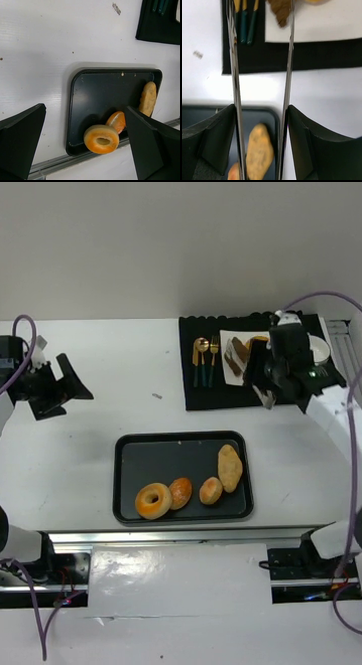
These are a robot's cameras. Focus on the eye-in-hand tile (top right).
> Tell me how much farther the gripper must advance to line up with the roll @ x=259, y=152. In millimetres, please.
23 millimetres
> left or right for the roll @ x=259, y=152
Left
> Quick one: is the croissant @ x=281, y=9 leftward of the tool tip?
No
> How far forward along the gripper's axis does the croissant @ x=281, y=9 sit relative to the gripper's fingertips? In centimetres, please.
23.8 centimetres
